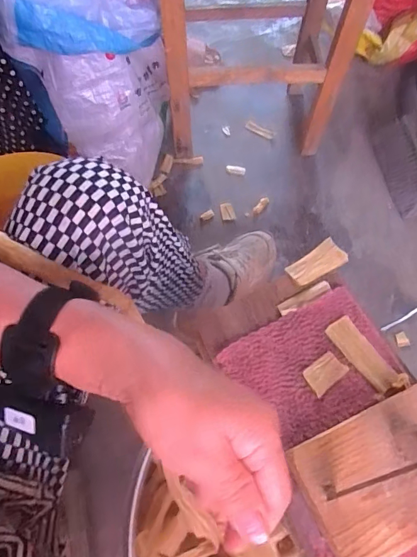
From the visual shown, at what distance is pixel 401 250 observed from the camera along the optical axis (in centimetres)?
82.9

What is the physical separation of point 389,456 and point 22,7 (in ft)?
2.40

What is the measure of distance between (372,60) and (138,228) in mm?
933

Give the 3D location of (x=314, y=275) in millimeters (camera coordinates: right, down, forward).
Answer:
(109, -5, 444)

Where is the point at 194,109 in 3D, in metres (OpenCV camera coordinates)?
(-0.036, -0.419, 1.021)

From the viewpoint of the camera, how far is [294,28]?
117.6 centimetres

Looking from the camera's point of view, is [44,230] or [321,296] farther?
[321,296]

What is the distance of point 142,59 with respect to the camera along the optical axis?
767 mm

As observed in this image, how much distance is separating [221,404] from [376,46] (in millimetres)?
1059

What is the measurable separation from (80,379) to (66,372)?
10mm

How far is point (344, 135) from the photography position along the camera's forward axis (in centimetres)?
100.5

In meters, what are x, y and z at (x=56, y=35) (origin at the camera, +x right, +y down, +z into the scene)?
(-0.232, -0.370, 0.612)

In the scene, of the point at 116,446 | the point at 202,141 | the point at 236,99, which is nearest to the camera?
the point at 116,446

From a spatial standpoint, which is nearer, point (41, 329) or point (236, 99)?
point (41, 329)

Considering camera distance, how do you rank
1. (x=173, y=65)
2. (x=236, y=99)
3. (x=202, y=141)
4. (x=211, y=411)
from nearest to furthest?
(x=211, y=411)
(x=173, y=65)
(x=202, y=141)
(x=236, y=99)

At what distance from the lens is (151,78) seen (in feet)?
2.69

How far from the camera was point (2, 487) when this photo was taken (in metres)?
0.35

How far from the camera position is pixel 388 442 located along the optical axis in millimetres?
360

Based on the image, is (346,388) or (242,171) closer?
(346,388)

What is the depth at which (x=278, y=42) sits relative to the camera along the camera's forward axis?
118.4 cm

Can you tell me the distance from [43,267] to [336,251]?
0.29 metres

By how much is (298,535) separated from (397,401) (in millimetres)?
133

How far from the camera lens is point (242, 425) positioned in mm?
238
